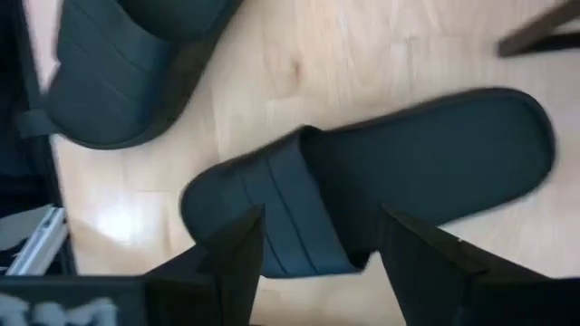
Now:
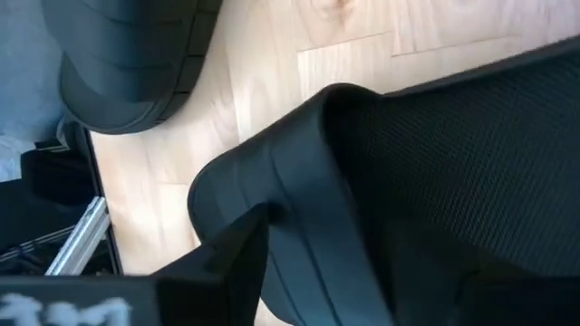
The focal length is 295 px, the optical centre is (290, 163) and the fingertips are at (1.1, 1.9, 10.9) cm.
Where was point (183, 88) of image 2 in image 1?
[174, 116]
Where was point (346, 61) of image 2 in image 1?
[300, 107]
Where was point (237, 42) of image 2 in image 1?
[221, 87]
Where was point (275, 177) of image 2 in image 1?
[273, 184]
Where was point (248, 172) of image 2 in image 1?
[249, 178]
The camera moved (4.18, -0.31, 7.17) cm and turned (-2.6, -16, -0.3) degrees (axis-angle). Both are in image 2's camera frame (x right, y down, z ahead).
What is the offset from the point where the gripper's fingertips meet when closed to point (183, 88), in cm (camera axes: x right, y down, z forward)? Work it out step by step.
Same point in image 1: (174, 116)
Lens distortion: small
Without the rotation = (174, 116) rotated by (2.6, 16, 0.3) degrees = (262, 105)
Shift in x = 262 - 183 = 79 px
Pixels from centre = 262 - 290 = -28 px
Depth = (focal length * move right - pixels from centre * move ahead) / shift = (295 * 4.18 - (-28) * 7.17) / 79 = (1233.1 - (-200.76)) / 79 = 1433.86 / 79 = 18.2 cm
Right of the camera = (x - centre x) * depth / focal length = (183 - 290) * 18.2 / 295 = -6.6 cm
Down from the camera = (y - centre y) * depth / focal length = (88 - 163) * 18.2 / 295 = -4.6 cm
From the fingertips = (right, down, depth) - fingertips = (-6.6, -4.6, 18.2) - (1.1, 1.9, 10.9) = (-7.7, -6.5, 7.3) cm
Between the fingers? no
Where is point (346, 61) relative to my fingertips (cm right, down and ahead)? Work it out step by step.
Same point in image 1: (300, 107)
Lens distortion: small
Without the rotation = (300, 107) rotated by (2.6, 16, 0.3) degrees = (386, 90)
Shift in x = 386 - 346 = 40 px
Pixels from centre = 386 - 290 = 96 px
Depth = (focal length * move right - pixels from centre * move ahead) / shift = (295 * 4.18 - 96 * 7.17) / 40 = (1233.1 - 688.32) / 40 = 544.78 / 40 = 13.6 cm
Right of the camera = (x - centre x) * depth / focal length = (346 - 290) * 13.6 / 295 = 2.6 cm
Down from the camera = (y - centre y) * depth / focal length = (61 - 163) * 13.6 / 295 = -4.7 cm
From the fingertips = (right, down, depth) - fingertips = (2.6, -4.7, 13.6) - (1.1, 1.9, 10.9) = (1.5, -6.6, 2.7) cm
Between the fingers? no
